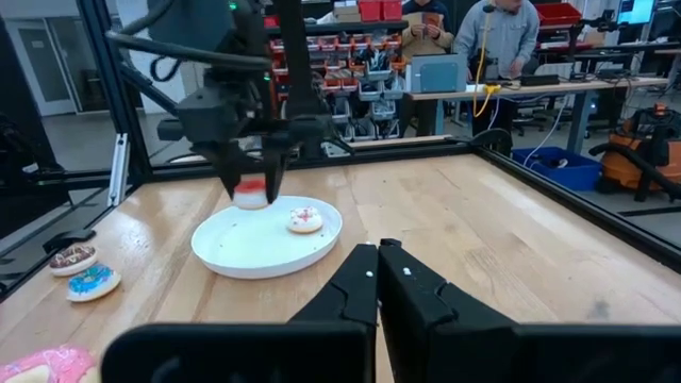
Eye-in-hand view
Lateral offset direction of the small whitish donut at <305, 221> relative to the TCP: left or right? Answer in a sentence.
I'm going with left.
From the tips of the fingers, how far forward along the approach axis is the small whitish donut at <305, 221>? Tell me briefly.
Estimated 333 millimetres.
